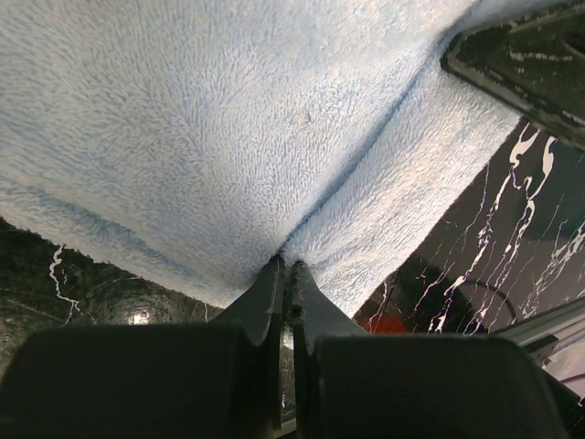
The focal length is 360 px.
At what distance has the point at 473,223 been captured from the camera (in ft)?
0.778

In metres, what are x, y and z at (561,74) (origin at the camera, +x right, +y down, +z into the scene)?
(0.094, -0.052, 0.124)

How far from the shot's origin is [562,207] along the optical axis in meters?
0.302

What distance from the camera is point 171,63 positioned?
0.098 metres

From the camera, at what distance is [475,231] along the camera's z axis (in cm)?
24.4

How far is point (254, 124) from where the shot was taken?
0.117 meters

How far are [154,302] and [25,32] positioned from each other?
9.5 centimetres

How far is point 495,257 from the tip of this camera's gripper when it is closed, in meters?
0.208

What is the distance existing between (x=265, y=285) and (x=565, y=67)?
12.7cm

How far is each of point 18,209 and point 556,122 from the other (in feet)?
0.609

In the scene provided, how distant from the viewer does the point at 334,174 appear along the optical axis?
0.139 meters

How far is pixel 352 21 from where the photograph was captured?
0.372 ft

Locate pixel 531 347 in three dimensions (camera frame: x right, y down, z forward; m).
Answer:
(0.294, 0.154, 0.435)

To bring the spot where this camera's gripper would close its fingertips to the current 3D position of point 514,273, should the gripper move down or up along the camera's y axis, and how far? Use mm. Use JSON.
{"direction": "down", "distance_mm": 25}

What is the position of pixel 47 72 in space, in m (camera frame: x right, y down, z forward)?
(-0.061, -0.037, 0.087)

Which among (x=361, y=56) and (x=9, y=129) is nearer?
(x=9, y=129)

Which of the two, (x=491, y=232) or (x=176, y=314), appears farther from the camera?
(x=491, y=232)

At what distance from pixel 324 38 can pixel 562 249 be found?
36.1 cm

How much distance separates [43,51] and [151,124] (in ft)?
0.095

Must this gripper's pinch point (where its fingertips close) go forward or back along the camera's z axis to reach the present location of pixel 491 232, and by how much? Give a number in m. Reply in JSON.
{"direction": "forward", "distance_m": 0.107}

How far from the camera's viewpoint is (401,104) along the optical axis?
0.465ft

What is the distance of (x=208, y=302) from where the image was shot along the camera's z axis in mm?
145

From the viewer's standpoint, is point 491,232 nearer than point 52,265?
No

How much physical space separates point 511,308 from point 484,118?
0.274m

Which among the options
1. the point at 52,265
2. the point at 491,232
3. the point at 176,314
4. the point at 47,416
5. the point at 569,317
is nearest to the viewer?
the point at 47,416

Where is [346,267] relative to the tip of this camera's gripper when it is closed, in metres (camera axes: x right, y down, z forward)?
(0.025, 0.000, 0.007)

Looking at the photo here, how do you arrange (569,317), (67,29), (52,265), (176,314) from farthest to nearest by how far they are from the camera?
(569,317), (176,314), (52,265), (67,29)
